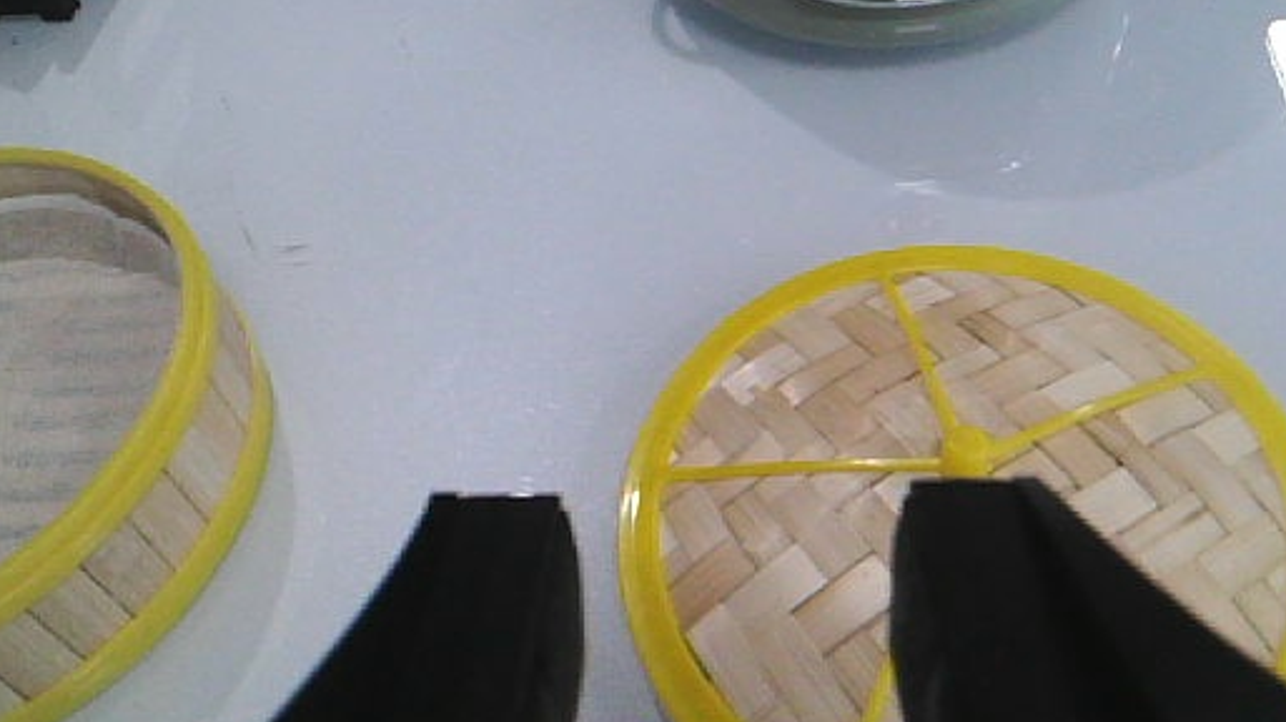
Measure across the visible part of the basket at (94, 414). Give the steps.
True size ≈ 19.0 cm
Edges: (92, 161), (92, 695)
Apparent size = 695 - 161 = 534 px
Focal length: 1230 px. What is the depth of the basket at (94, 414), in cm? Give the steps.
Distance from the camera = focal length * true size / apparent size = 1230 * 19.0 / 534 = 43.8 cm
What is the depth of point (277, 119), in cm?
56.9
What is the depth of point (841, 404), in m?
0.402
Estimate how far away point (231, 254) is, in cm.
51.4
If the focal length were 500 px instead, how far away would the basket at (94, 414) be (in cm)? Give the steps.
Distance from the camera = focal length * true size / apparent size = 500 * 19.0 / 534 = 17.8 cm
